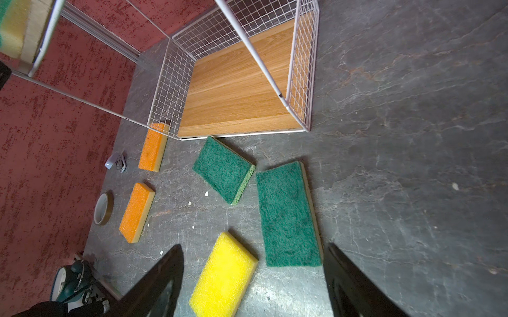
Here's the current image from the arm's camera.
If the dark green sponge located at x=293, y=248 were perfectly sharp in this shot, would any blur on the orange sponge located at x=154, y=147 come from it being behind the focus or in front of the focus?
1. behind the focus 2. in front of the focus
1. behind the focus
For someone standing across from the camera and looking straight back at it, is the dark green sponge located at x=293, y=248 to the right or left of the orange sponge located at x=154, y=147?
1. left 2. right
1. left
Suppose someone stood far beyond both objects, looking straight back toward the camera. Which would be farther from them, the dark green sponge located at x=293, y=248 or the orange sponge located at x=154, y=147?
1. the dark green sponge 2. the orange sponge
1. the dark green sponge
